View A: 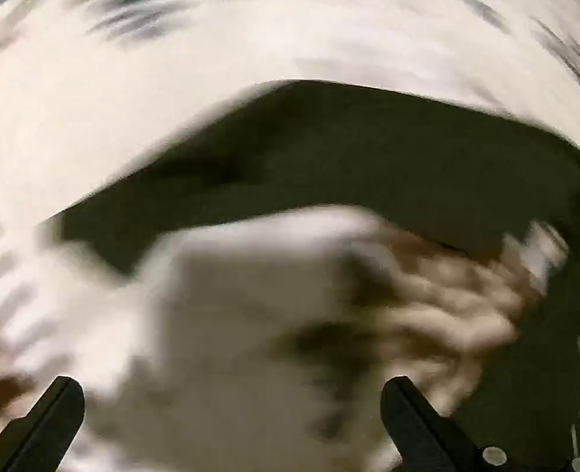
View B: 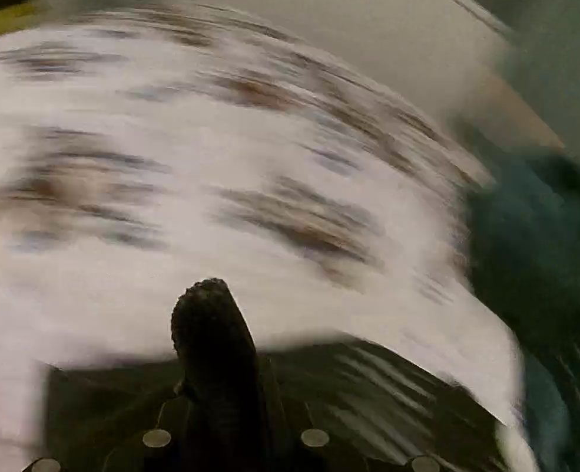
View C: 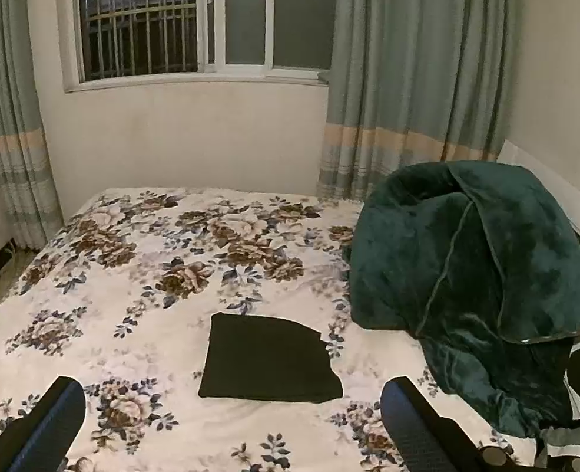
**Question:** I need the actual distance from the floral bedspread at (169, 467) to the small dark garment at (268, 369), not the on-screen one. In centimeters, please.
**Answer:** 33.0 centimeters

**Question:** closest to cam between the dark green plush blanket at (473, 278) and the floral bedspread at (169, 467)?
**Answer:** the floral bedspread

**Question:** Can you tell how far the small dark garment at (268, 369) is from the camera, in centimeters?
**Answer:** 80.7 centimeters

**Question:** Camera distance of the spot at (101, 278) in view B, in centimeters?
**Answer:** 29.4 centimeters

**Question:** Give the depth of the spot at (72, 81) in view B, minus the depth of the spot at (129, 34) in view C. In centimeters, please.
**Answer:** -108.3 centimeters

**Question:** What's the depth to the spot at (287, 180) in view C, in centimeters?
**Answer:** 174.2 centimeters

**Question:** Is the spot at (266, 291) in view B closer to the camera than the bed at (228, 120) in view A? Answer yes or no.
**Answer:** no

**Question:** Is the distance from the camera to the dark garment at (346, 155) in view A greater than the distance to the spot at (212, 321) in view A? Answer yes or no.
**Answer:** yes

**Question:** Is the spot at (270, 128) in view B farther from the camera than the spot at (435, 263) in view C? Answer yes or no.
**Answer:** no

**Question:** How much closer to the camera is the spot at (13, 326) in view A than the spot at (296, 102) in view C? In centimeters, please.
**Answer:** 143.9 centimeters

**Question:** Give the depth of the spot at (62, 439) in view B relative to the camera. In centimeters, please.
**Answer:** 18.6 centimeters

